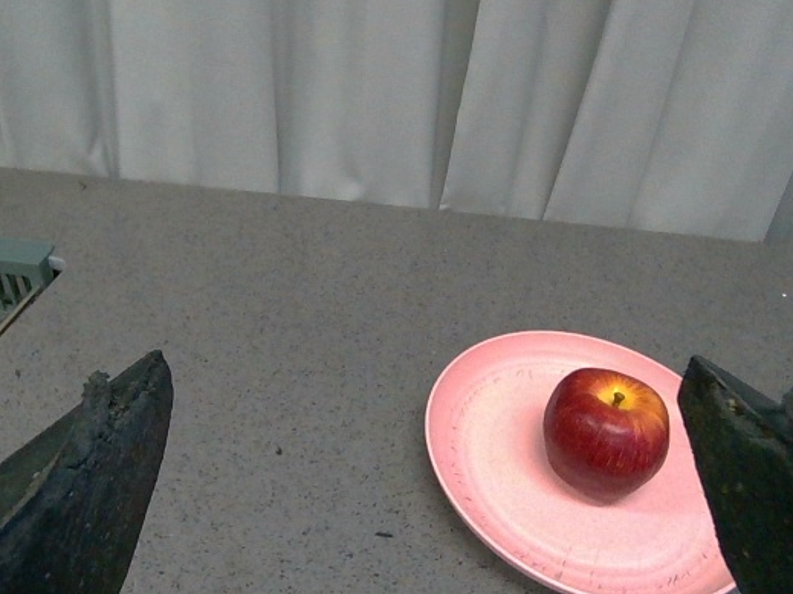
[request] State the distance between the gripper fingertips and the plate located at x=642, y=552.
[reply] The plate located at x=642, y=552 is 362 millimeters away.
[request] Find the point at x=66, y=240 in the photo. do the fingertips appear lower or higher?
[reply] The fingertips are lower in the photo.
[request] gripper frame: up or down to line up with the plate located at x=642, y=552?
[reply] It's down.
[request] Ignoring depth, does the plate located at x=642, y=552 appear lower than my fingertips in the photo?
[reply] Yes.
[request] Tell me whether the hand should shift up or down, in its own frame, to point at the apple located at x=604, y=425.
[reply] Move down.
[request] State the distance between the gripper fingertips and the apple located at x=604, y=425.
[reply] The apple located at x=604, y=425 is 317 millimeters away.
